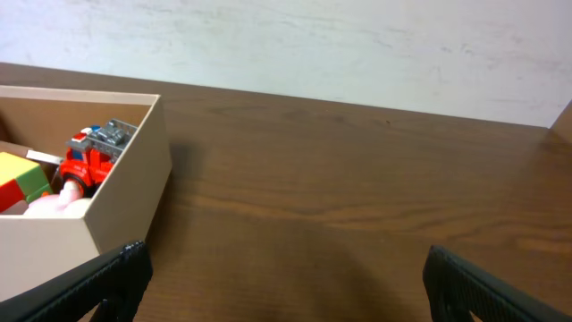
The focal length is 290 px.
Operator: How far to go forward till I'm level with the red fire truck toy?
Robot: Around 187 millimeters
Operator: Give the lateral move that would center the gripper on the red fire truck toy.
Robot: Left: 184 millimeters
